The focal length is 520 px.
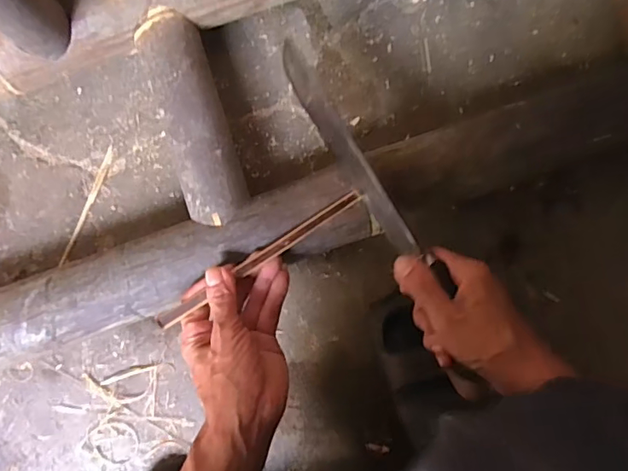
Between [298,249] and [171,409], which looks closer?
[298,249]

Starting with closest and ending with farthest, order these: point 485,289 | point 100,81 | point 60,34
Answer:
point 485,289 → point 60,34 → point 100,81

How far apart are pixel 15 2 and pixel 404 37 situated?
337 mm

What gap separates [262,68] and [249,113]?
0.152ft

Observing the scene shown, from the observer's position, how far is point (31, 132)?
51.2 centimetres

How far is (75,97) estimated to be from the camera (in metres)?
0.511

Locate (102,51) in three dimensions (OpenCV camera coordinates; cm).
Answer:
(-18.6, -16.2, 45.6)

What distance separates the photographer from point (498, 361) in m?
0.361

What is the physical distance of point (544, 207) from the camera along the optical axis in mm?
508

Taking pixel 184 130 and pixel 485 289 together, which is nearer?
pixel 485 289

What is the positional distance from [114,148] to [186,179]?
11.2 centimetres

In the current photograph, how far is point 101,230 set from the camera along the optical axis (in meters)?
0.517

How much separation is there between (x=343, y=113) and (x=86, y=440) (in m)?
0.417

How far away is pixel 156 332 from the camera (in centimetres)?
52.3

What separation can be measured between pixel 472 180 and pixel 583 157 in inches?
5.02

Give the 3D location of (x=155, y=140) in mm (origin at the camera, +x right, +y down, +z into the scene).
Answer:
(-156, -94, 514)

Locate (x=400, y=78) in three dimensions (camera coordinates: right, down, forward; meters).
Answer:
(0.086, -0.156, 0.517)

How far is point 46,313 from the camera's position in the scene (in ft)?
1.438

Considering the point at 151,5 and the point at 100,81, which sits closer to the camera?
the point at 151,5

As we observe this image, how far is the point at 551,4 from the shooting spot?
1.706 ft

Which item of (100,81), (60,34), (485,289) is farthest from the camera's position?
(100,81)

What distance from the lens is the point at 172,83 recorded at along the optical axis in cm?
44.5

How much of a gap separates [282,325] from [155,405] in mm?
151
